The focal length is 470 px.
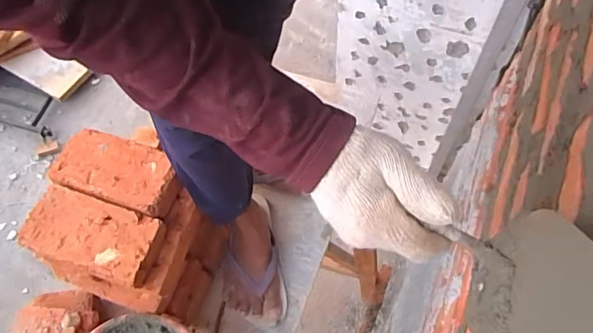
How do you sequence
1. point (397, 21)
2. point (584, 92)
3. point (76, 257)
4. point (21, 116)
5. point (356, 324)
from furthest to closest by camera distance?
point (21, 116) > point (356, 324) > point (397, 21) > point (76, 257) > point (584, 92)

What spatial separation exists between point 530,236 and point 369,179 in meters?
0.11

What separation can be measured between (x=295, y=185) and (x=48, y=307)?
0.47 meters

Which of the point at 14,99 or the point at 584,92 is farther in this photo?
the point at 14,99

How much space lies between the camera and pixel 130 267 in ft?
2.13

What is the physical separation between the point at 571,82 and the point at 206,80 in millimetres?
354

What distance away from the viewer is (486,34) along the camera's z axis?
3.506 ft

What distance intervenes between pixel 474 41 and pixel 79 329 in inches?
39.43

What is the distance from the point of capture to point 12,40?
250.8 cm

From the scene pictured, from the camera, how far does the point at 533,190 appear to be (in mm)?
465

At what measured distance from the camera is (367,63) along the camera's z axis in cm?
131.9

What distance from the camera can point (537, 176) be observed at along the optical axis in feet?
1.52

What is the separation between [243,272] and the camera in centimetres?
82.8

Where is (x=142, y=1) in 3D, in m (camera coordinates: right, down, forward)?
(-0.101, -0.108, 0.310)

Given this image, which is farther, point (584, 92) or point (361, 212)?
point (584, 92)

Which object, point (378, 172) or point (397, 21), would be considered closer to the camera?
point (378, 172)

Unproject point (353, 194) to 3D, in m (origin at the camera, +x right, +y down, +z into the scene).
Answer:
(0.040, 0.020, 0.338)

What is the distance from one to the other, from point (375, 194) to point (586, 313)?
0.14 metres

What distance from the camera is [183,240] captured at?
722 mm

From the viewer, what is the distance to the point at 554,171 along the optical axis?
429mm

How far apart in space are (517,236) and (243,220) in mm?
564

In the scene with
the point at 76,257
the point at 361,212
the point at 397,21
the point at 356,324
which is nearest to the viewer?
the point at 361,212

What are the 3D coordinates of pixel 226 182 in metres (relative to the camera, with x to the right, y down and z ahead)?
(-0.115, 0.026, 0.777)
